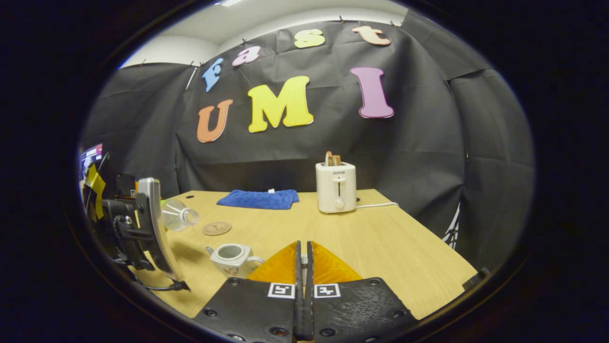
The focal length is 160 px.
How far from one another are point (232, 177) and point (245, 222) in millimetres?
461

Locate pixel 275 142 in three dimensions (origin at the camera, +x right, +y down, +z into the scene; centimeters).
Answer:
(-14.1, -15.9, 71.6)

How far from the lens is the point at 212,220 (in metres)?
0.40

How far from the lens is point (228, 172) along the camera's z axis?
788 millimetres

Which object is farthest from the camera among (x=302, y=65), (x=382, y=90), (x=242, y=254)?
(x=302, y=65)

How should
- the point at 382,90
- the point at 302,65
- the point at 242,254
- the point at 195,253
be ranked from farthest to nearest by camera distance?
the point at 302,65, the point at 382,90, the point at 195,253, the point at 242,254

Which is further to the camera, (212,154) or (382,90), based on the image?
(212,154)

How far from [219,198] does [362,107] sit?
2.699 ft

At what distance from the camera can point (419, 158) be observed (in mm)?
531

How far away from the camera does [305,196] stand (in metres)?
0.66

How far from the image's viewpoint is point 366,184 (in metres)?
0.67

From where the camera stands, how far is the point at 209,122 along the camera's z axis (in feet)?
2.70

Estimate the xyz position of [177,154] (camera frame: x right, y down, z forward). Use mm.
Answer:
(-997, -165, 872)

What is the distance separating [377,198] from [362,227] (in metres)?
0.26

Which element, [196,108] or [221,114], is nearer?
[221,114]

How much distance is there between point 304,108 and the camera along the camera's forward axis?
26.05 inches

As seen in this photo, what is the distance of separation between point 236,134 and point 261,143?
0.599ft

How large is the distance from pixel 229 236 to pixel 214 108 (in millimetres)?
938

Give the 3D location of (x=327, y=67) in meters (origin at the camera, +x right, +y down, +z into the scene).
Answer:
(0.119, -0.613, 0.610)

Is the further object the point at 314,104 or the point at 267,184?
the point at 267,184

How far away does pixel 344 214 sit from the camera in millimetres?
436

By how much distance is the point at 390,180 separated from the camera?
61.6 centimetres

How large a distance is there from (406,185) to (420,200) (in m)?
0.11
